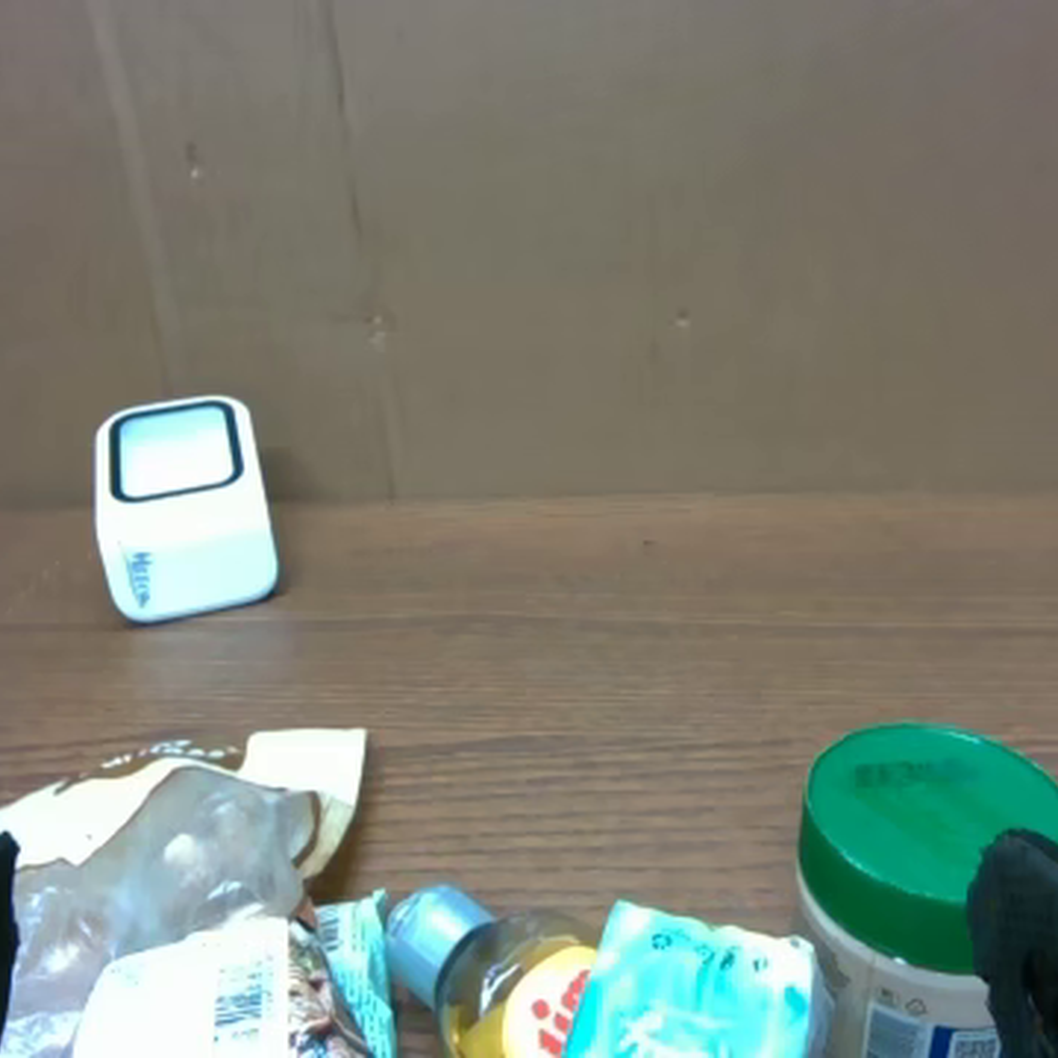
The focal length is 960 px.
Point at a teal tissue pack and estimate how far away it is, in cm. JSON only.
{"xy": [706, 988], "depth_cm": 21.0}
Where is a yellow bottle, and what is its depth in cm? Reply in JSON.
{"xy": [498, 971], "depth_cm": 25.8}
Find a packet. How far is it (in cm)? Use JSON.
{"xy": [177, 841], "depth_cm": 29.5}
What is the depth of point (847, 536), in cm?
56.0
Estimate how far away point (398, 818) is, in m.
0.37
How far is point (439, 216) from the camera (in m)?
0.58
